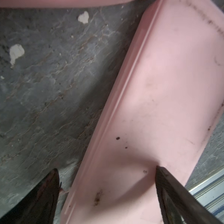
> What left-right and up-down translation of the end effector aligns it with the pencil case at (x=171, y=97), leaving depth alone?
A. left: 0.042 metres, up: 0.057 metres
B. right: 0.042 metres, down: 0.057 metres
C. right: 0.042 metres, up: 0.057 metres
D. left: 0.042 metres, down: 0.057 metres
C.
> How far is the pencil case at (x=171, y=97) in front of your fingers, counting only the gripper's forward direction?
0.014 metres
